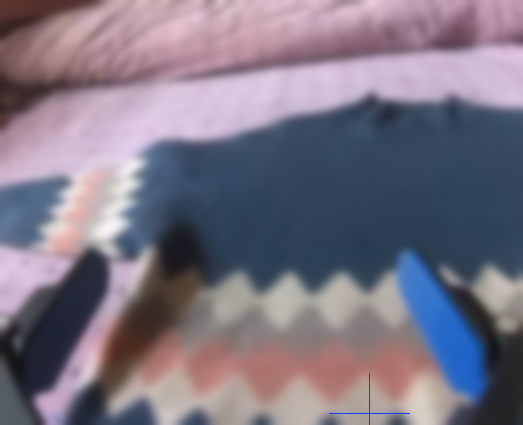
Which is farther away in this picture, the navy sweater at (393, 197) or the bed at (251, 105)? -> the bed
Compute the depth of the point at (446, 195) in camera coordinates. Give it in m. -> 0.319 m
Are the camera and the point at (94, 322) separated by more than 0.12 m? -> yes
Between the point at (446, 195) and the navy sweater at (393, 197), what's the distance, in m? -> 0.056 m
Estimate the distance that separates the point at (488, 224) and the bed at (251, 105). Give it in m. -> 0.392 m
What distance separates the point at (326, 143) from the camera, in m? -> 0.410 m
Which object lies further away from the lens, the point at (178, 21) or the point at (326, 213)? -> the point at (178, 21)
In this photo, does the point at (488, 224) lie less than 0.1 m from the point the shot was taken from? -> no
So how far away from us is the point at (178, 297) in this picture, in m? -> 0.292 m
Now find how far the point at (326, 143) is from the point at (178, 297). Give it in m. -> 0.245 m
